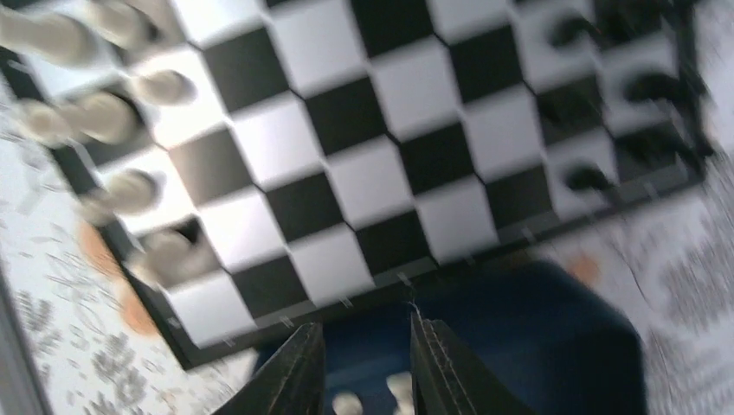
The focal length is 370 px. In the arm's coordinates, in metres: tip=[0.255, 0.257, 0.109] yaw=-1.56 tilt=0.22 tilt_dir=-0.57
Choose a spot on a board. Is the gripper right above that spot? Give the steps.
Board: at (381, 136)
Going straight down, the gripper lands at: (356, 236)
Offset right in the image ≈ 0.012 m
Offset up in the image ≈ 0.047 m
Image right, in the arm's axes = (cos(yaw), sin(yaw)) = (cos(-1.56), sin(-1.56)) = (0.011, -1.000)
Image up, in the arm's axes = (-sin(yaw), cos(yaw)) = (1.000, 0.011)
Move = offset right × image right + offset up × image up = 0.012 × (0.011, -1.000) + 0.047 × (1.000, 0.011) = (0.047, -0.011) m
Target = tip + move = (0.255, 0.257) + (0.047, -0.011) = (0.302, 0.246) m
Length of the move = √(0.047² + (-0.011)²) = 0.048 m
Lined up (within 0.02 m)? 0.048 ≥ 0.02, so no
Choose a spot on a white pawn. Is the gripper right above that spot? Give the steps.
White pawn: at (115, 19)
Going straight down, the gripper lands at: (356, 236)
Offset right in the image ≈ -0.088 m
Offset up in the image ≈ 0.093 m
Image right, in the arm's axes = (cos(yaw), sin(yaw)) = (cos(-1.56), sin(-1.56)) = (0.011, -1.000)
Image up, in the arm's axes = (-sin(yaw), cos(yaw)) = (1.000, 0.011)
Move = offset right × image right + offset up × image up = -0.088 × (0.011, -1.000) + 0.093 × (1.000, 0.011) = (0.092, 0.089) m
Target = tip + move = (0.255, 0.257) + (0.092, 0.089) = (0.347, 0.346) m
Length of the move = √(0.092² + 0.089²) = 0.128 m
Lined up (within 0.02 m)? 0.128 ≥ 0.02, so no
